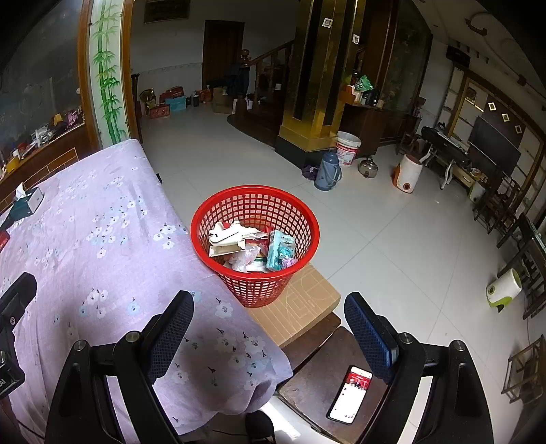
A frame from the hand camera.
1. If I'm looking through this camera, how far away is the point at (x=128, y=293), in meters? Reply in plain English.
From the lens, the point at (x=128, y=293) is about 0.250 meters away.
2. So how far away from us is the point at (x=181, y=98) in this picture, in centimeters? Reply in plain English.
In camera coordinates, the point at (x=181, y=98) has a depth of 324.4 centimeters.
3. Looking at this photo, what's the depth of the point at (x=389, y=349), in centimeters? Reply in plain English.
From where the picture was taken, the point at (x=389, y=349) is about 6.1 centimeters away.
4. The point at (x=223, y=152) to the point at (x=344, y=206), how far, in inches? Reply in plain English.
The distance from the point at (x=223, y=152) to the point at (x=344, y=206) is 55.2 inches.
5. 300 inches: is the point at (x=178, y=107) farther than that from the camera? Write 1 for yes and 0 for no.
0
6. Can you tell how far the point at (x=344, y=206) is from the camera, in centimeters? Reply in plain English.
The range from the camera to the point at (x=344, y=206) is 170.5 centimeters.
